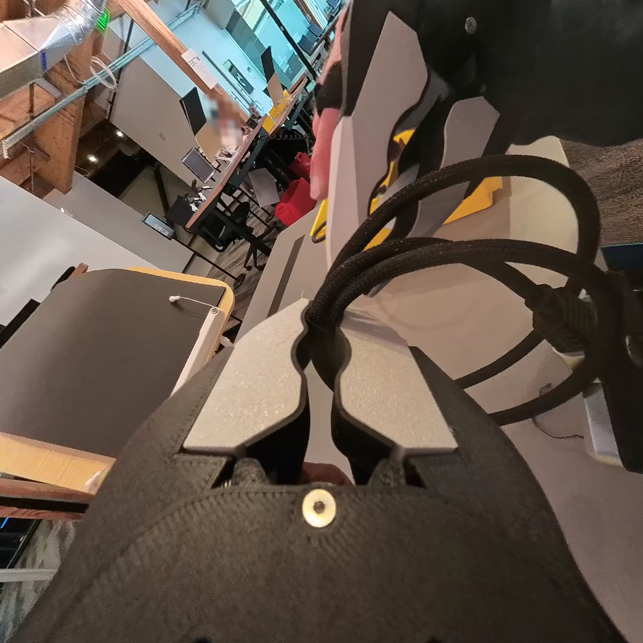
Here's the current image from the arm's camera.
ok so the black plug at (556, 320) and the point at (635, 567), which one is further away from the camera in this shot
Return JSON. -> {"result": "point at (635, 567)"}
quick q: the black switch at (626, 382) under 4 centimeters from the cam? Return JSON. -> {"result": false}
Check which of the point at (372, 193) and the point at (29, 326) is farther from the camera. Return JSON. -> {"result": "point at (29, 326)"}
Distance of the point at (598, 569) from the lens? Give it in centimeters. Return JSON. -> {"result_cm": 17.3}
